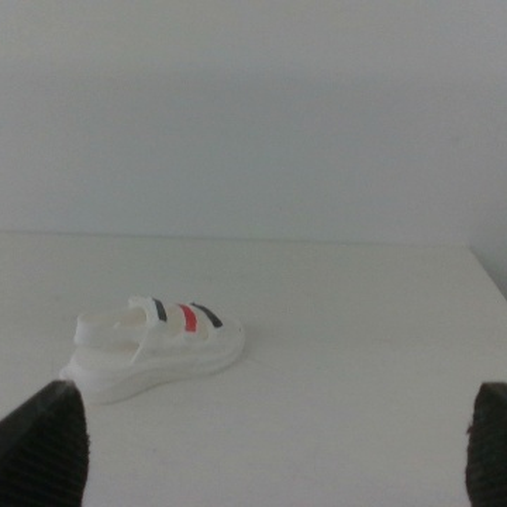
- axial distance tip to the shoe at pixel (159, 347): 27.6 cm
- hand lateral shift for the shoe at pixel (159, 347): Left 6.4 cm
